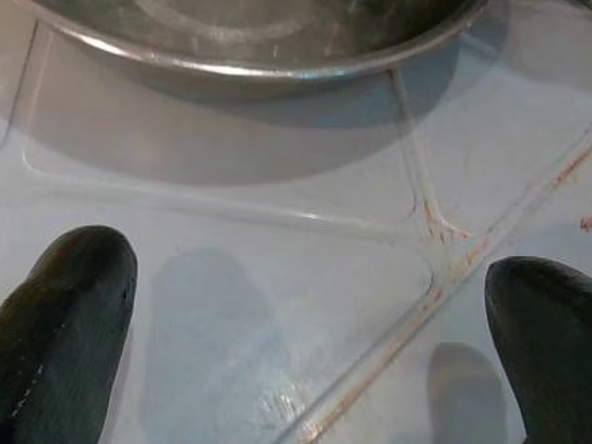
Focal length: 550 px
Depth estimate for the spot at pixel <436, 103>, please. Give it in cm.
about 16.3 cm
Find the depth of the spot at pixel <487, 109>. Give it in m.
about 0.165 m
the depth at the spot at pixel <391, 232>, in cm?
about 13.6 cm
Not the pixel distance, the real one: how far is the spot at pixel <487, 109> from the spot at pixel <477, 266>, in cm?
about 5.6 cm
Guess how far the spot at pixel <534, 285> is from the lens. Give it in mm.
about 89 mm
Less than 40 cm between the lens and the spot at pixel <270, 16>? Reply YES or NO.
YES
